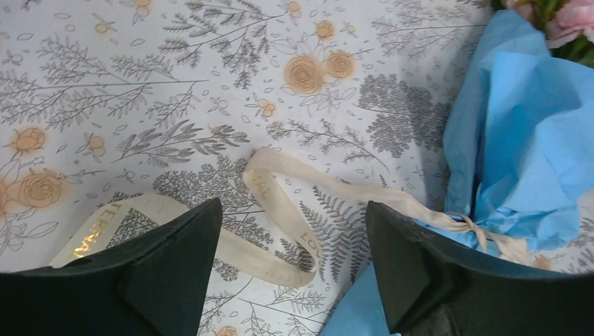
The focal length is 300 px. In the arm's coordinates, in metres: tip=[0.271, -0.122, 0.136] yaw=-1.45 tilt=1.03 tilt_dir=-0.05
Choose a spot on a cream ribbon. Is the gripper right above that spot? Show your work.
Cream ribbon: pixel (240, 253)
Spot straight below the gripper: (258, 210)
Offset right in the picture ~ -0.015 m
Offset up in the picture ~ -0.038 m
Picture right, in the arm's axes = (cos(yaw), sin(yaw)) = (cos(-1.45), sin(-1.45)) = (0.121, -0.993)
Picture up, in the arm's axes = (-sin(yaw), cos(yaw)) = (0.993, 0.121)
Move = offset right * picture right + offset up * picture up = -0.015 * (0.121, -0.993) + (-0.038) * (0.993, 0.121) = (-0.040, 0.010) m
Target = tip + move = (0.271, -0.122) + (-0.040, 0.010) = (0.231, -0.112) m
Length of the move = sqrt((-0.040)**2 + 0.010**2) = 0.041 m
Lined up (within 0.02 m)? 0.041 >= 0.02, so no
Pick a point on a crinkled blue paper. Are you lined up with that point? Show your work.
Crinkled blue paper: pixel (518, 136)
Spot straight below the gripper: (258, 210)
Offset right in the picture ~ 0.207 m
Offset up in the picture ~ 0.062 m
Picture right, in the arm's axes = (cos(yaw), sin(yaw)) = (cos(-1.45), sin(-1.45)) = (0.121, -0.993)
Picture up, in the arm's axes = (-sin(yaw), cos(yaw)) = (0.993, 0.121)
Move = offset right * picture right + offset up * picture up = 0.207 * (0.121, -0.993) + 0.062 * (0.993, 0.121) = (0.087, -0.198) m
Target = tip + move = (0.271, -0.122) + (0.087, -0.198) = (0.358, -0.320) m
Length of the move = sqrt(0.087**2 + (-0.198)**2) = 0.216 m
Lined up (within 0.02 m)? 0.216 >= 0.02, so no
